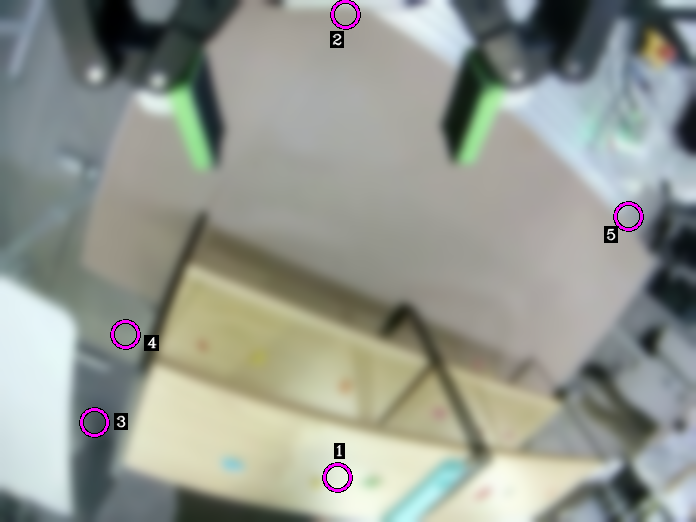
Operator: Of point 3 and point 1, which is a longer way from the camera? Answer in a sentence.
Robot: From the camera's viewpoint, the farther of point 3 and point 1 is point 3.
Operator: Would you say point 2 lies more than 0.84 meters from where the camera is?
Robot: Nope.
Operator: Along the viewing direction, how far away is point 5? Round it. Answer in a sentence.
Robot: The camera is separated from point 5 by 1.9 meters.
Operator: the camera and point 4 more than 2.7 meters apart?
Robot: Nope.
